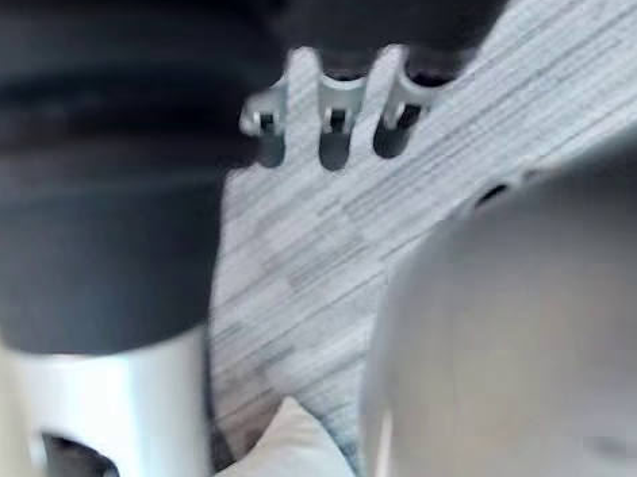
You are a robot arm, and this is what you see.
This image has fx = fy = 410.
The distance between the lens and the point at (384, 116) is 187 millimeters.
The 3D distance between the point at (384, 116) and the point at (479, 423) comes to 142 millimeters.
The point at (628, 31) lies at roughly 544 millimeters from the camera.
